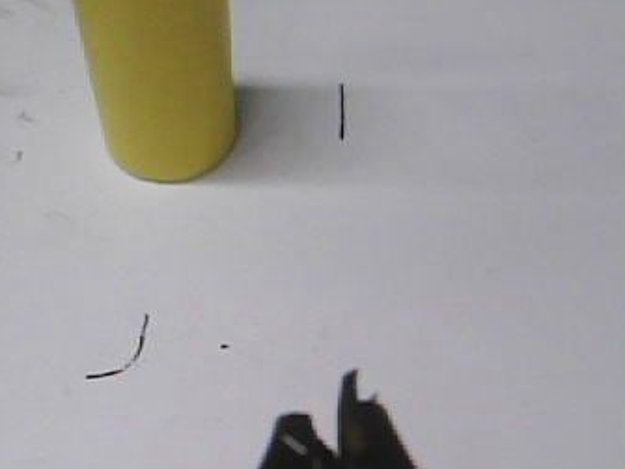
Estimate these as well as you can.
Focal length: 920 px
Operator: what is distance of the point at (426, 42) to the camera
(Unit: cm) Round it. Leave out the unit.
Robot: 50
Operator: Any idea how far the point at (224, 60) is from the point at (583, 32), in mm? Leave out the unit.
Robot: 219
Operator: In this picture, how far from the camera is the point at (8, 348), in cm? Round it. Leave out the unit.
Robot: 38
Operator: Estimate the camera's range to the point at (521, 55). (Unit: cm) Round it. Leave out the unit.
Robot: 49
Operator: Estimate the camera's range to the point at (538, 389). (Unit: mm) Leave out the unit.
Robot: 376
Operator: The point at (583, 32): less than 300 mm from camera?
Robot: No
